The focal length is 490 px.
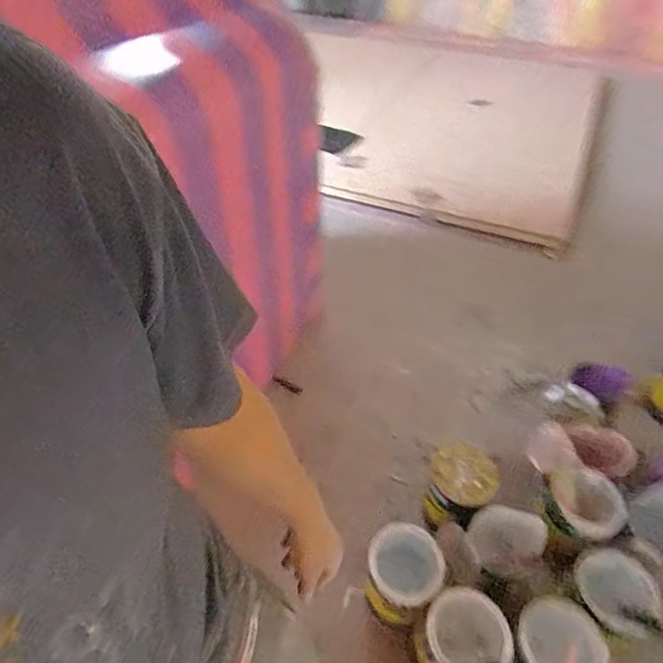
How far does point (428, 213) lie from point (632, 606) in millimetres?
1916

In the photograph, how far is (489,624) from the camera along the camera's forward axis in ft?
3.338

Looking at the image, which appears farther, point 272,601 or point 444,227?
point 444,227

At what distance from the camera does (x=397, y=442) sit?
5.192 feet

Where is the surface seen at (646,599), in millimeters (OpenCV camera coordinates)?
(690, 586, 1075)

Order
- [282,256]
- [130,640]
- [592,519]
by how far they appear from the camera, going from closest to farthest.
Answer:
[130,640] < [592,519] < [282,256]

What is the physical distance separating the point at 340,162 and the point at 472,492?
2.049 metres

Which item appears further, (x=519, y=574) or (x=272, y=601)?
(x=519, y=574)

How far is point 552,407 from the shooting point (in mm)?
1568

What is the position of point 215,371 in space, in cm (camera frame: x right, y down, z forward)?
(-8.1, 2.8, 34.2)

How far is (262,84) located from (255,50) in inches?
5.00

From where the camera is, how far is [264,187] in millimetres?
1749

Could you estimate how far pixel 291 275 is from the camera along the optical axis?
1875 mm

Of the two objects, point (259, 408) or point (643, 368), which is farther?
point (643, 368)

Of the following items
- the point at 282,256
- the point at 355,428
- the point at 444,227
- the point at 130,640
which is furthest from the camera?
the point at 444,227

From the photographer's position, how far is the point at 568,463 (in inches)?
49.49

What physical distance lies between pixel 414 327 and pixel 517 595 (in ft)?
4.336

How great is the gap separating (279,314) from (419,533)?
3.230 feet

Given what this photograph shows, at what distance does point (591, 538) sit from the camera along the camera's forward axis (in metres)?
1.177

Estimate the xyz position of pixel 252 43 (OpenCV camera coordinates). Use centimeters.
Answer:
(-21.1, -76.5, 130.2)

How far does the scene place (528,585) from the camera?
1111mm

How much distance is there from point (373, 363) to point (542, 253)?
1.128 m

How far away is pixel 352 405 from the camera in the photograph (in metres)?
1.680
